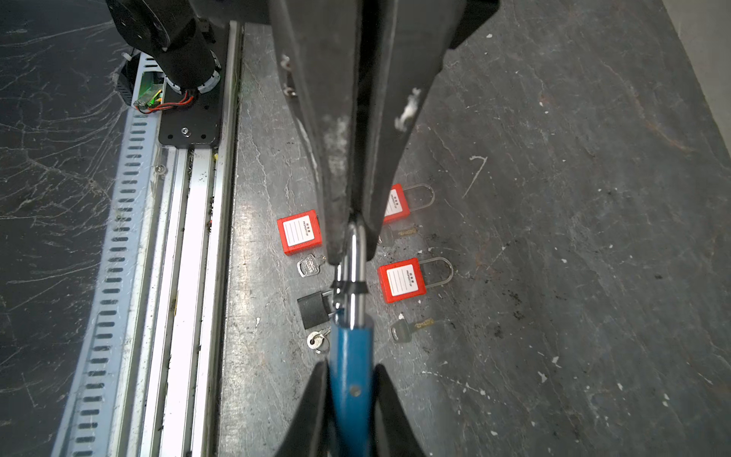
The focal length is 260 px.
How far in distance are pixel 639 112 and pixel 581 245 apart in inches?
9.15

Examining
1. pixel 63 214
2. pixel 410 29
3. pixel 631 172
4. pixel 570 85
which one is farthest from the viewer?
pixel 570 85

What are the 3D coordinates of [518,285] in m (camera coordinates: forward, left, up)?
(0.311, -0.205, -0.065)

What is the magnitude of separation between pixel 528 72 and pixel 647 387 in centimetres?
40.6

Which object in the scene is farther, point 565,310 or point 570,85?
point 570,85

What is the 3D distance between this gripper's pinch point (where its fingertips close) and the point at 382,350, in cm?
20.9

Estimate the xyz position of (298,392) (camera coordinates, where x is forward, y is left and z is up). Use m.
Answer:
(0.271, 0.053, -0.161)

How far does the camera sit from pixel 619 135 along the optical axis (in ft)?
1.216

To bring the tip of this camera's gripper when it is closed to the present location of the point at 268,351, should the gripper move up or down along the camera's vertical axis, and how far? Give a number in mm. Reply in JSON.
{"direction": "down", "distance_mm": 74}

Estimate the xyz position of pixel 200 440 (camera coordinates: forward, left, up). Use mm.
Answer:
(256, 148, -197)

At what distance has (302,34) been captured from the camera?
0.203 feet

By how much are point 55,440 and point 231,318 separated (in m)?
0.185

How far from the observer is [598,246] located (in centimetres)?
32.9

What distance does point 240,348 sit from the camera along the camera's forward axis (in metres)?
0.278

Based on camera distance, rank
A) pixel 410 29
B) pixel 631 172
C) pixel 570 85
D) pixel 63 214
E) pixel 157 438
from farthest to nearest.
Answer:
pixel 570 85 > pixel 631 172 > pixel 63 214 > pixel 157 438 > pixel 410 29

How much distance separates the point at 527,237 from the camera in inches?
12.85

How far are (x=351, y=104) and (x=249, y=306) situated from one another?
27.0cm

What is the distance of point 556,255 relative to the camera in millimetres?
323

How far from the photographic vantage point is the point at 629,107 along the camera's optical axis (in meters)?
0.383

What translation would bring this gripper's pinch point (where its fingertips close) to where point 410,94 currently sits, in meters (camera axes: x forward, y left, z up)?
(-0.022, -0.018, 0.086)

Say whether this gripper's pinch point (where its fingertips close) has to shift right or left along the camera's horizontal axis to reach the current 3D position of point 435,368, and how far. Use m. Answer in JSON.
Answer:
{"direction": "right", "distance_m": 0.096}

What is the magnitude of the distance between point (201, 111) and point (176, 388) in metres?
0.303

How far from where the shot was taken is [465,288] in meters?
0.307

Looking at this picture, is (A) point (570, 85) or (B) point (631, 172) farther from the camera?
(A) point (570, 85)

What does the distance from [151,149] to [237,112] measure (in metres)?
0.112

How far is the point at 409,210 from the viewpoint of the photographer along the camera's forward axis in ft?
1.003

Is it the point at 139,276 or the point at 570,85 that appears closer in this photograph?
the point at 139,276
